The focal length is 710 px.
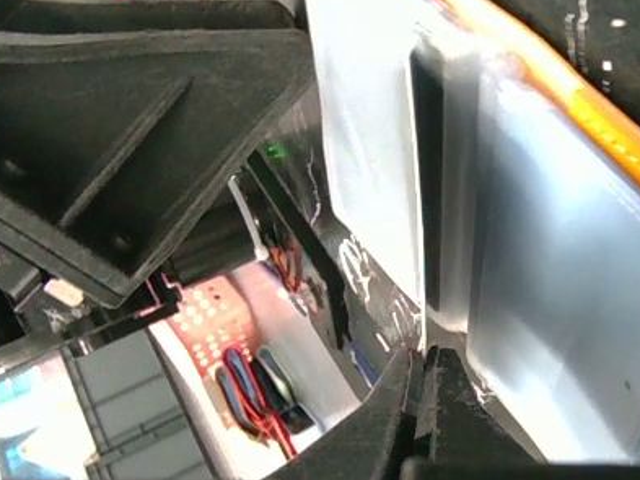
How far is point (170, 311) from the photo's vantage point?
40.8 centimetres

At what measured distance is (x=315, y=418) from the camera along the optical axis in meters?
0.683

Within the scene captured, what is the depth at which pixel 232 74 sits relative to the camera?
196 millimetres

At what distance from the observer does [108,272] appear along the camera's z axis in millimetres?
194

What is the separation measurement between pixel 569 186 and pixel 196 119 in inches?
4.46

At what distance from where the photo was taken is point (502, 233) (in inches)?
5.56

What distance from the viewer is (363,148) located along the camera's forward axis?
0.615 feet

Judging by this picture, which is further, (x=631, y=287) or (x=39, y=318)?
(x=39, y=318)

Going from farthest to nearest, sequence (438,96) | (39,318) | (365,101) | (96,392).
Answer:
(96,392), (39,318), (365,101), (438,96)

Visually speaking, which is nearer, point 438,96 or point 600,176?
point 600,176

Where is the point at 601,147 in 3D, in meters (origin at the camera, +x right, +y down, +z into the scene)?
(0.045, -0.015, 0.107)

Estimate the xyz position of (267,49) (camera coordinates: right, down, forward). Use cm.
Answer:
(-1.2, -5.0, 19.5)

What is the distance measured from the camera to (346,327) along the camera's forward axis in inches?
15.12

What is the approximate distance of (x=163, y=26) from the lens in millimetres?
226

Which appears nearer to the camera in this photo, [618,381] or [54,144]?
[618,381]

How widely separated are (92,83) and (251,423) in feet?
2.095

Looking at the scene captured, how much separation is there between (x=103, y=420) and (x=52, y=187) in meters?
2.486

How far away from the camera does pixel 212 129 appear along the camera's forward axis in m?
0.199

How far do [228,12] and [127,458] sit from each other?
239.0cm

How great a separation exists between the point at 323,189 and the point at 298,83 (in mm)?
107

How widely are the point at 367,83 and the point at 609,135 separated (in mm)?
76

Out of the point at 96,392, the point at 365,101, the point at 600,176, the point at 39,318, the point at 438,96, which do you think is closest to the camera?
the point at 600,176

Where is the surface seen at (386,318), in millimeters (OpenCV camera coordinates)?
(28, 32, 292)
